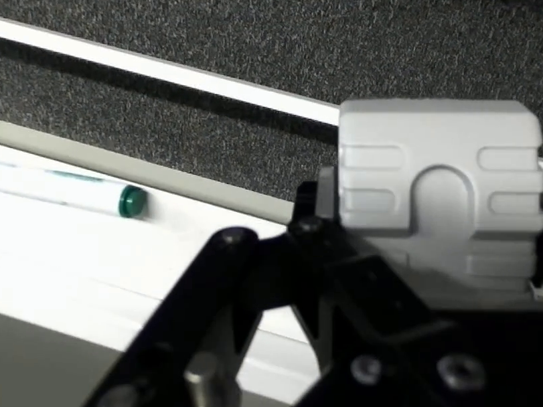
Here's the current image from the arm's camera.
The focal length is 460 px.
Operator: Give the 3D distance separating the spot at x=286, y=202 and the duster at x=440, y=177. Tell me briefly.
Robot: Just about 85.0 cm.
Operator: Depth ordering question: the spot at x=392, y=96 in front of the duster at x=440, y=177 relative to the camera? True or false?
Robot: False
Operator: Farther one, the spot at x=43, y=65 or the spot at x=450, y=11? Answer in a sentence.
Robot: The spot at x=43, y=65 is deeper.
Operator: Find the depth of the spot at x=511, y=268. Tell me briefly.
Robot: 13.2 cm or so.
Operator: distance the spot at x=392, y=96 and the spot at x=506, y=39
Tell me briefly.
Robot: ~21.2 cm
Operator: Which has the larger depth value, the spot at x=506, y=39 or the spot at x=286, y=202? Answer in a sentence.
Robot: The spot at x=286, y=202 is farther.
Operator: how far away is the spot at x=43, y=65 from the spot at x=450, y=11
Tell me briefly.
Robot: Around 82.2 cm.
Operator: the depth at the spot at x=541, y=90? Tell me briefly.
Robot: 75.3 cm from the camera.
